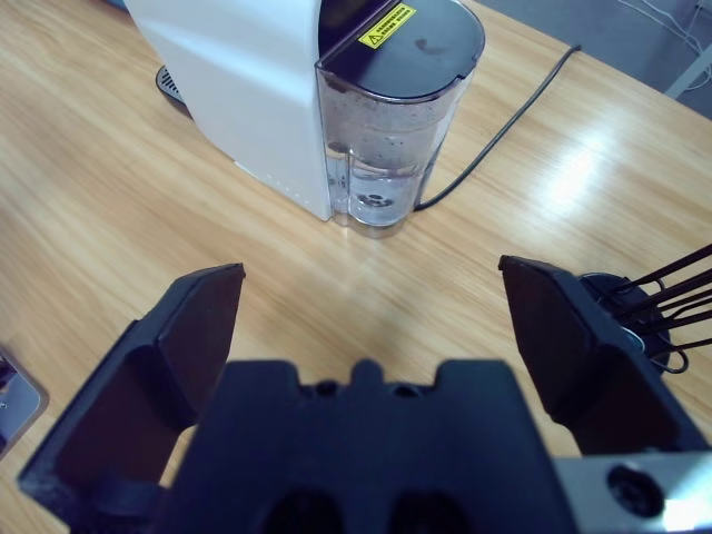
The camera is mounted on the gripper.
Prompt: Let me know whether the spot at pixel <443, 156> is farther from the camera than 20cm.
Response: Yes.

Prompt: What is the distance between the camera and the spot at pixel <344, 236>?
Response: 33.3cm.

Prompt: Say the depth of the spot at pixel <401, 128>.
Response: 19.4cm.

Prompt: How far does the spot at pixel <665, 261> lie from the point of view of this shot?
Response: 33.7cm.

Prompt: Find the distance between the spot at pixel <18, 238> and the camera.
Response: 31.8cm.

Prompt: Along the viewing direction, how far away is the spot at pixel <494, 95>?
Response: 40.9cm.

